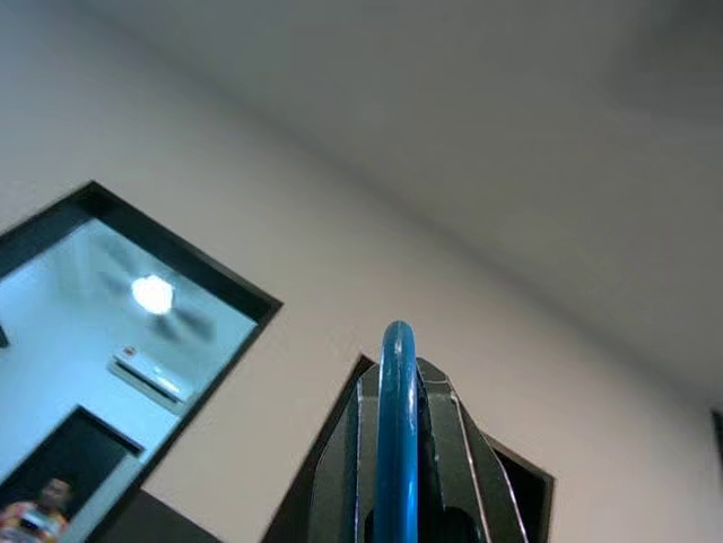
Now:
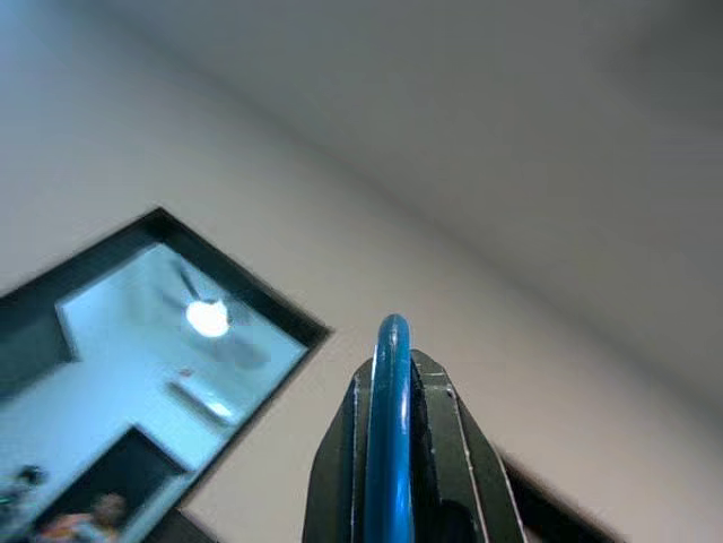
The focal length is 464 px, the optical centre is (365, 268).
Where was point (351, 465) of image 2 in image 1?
on the gripper
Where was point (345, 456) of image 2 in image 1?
on the gripper
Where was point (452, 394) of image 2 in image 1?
on the gripper
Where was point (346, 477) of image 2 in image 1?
on the gripper
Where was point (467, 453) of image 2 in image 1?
on the gripper
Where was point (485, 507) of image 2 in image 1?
on the gripper
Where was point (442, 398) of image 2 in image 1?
on the gripper
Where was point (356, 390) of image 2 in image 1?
on the gripper
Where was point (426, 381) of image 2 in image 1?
on the gripper
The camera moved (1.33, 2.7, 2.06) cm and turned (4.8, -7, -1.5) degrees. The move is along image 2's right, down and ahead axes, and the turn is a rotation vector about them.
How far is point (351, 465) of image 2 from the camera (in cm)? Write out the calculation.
In image 1: it moves with the camera, so can't triangulate
Depth ≈ 7.5 cm
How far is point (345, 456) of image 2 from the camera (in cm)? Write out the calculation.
In image 1: it moves with the camera, so can't triangulate
Depth ≈ 7.8 cm
